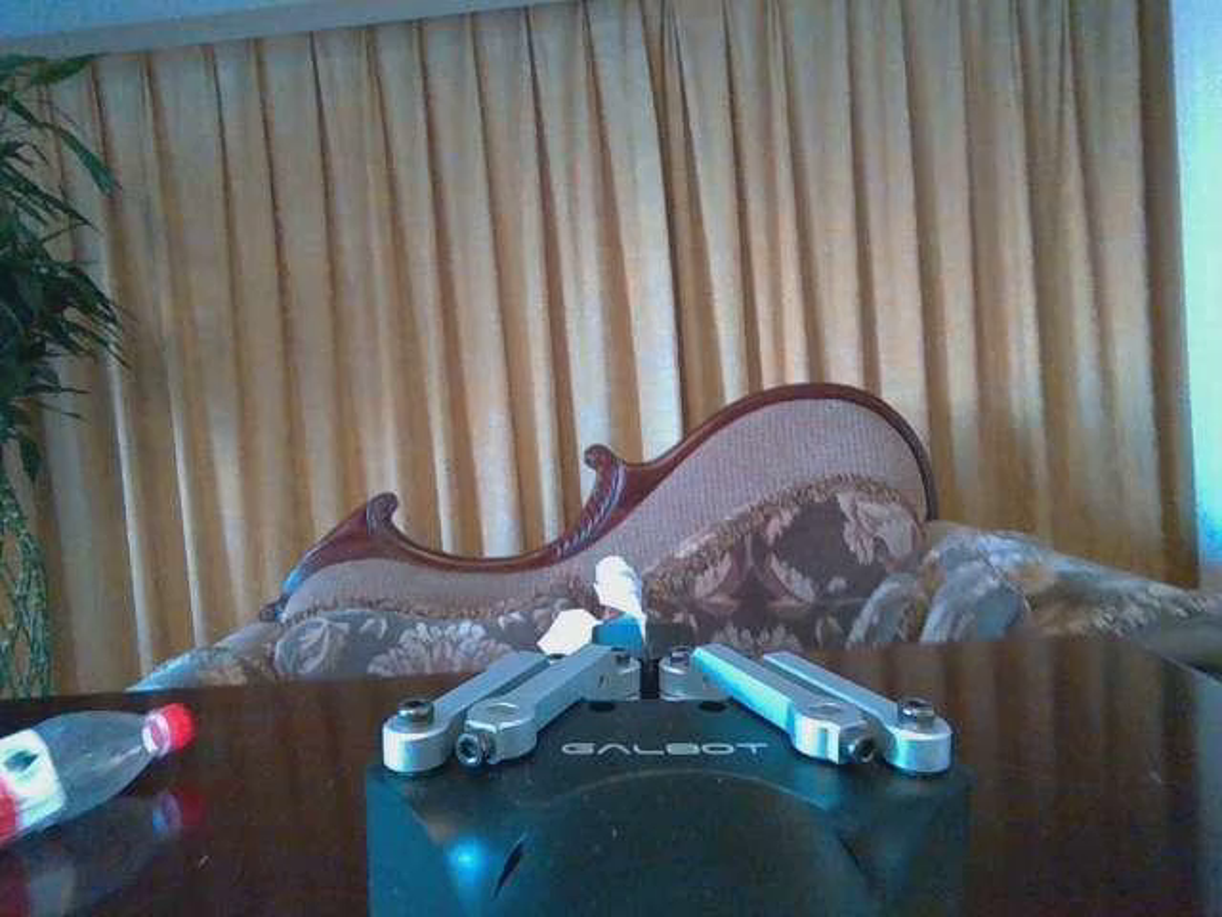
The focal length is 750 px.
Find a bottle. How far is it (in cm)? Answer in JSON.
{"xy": [75, 759], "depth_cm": 46.8}
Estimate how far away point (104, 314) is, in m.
2.055
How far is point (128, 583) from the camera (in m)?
2.514
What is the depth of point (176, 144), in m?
2.437
